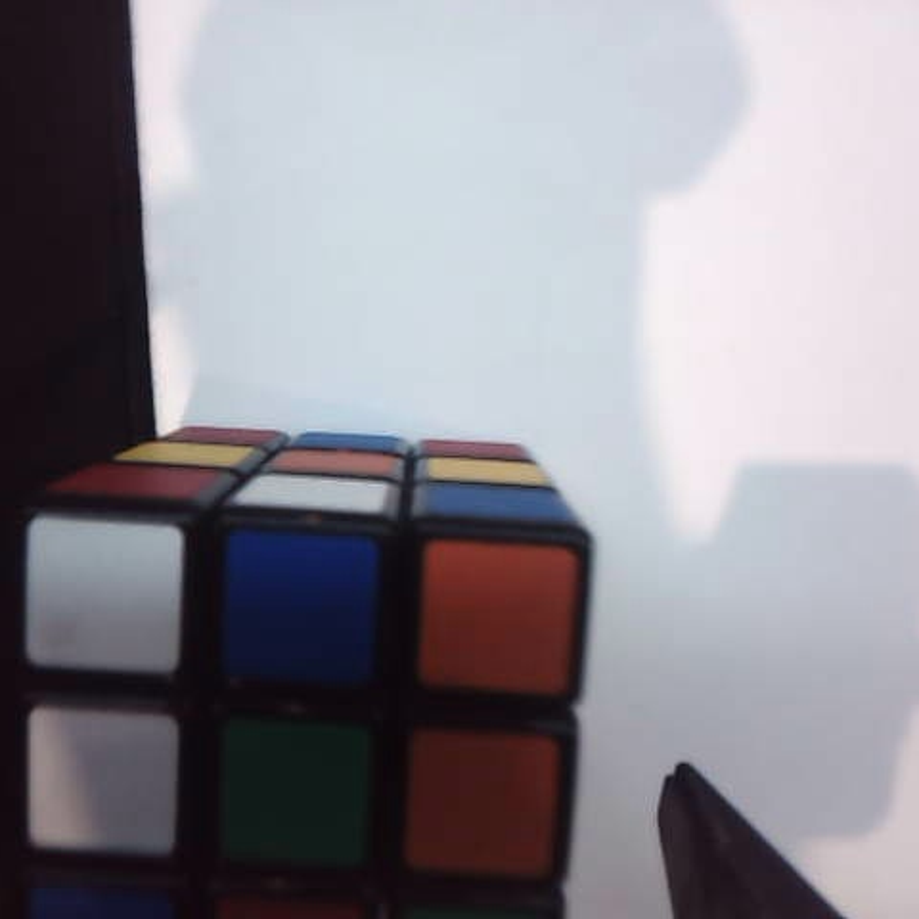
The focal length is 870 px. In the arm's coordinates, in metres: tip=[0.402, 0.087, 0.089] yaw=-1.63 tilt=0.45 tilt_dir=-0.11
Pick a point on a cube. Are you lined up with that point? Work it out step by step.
Cube: pixel (500, 550)
Spot straight below the gripper: (343, 795)
Gap right in the picture ≈ 0.016 m
Gap up in the picture ≈ 0.029 m
Picture right, in the arm's axes = (cos(yaw), sin(yaw)) = (cos(-1.63), sin(-1.63)) = (-0.059, -0.998)
Picture up, in the arm's axes = (-sin(yaw), cos(yaw)) = (0.998, -0.059)
Move = gap right × picture right + gap up × picture up = 0.016 × (-0.059, -0.998) + 0.029 × (0.998, -0.059) = (0.028, -0.018) m
Target = tip + move = (0.402, 0.087) + (0.028, -0.018) = (0.430, 0.069) m
Length of the move = √(0.028² + (-0.018)²) = 0.033 m
Lined up (within 0.02 m)? 0.033 ≥ 0.02, so no
